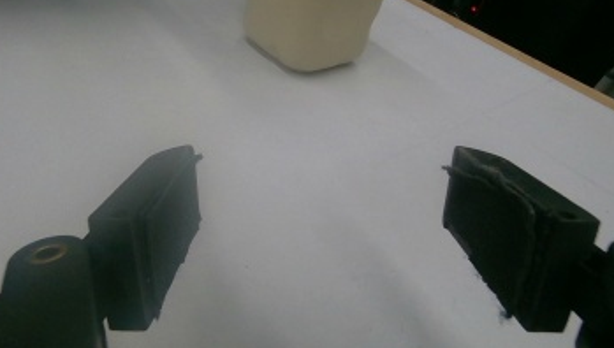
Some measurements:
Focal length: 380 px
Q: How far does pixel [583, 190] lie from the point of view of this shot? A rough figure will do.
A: About 25 centimeters
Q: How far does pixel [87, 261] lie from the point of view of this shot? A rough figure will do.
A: About 6 centimeters
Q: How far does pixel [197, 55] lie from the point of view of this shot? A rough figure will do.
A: About 27 centimeters
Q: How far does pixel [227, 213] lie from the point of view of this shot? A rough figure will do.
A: About 17 centimeters
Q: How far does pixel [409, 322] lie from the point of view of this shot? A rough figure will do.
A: About 15 centimeters
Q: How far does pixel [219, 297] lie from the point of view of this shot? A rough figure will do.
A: About 14 centimeters
